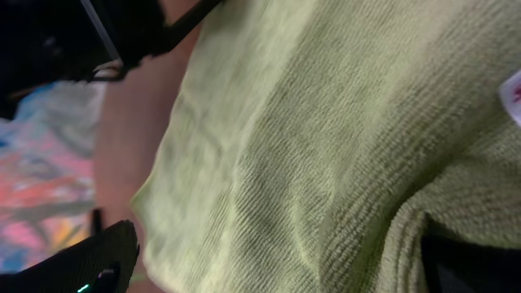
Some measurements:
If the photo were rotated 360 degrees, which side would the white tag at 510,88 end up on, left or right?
Right

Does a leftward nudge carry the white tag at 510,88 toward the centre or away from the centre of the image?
Toward the centre

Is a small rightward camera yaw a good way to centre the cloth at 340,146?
Yes

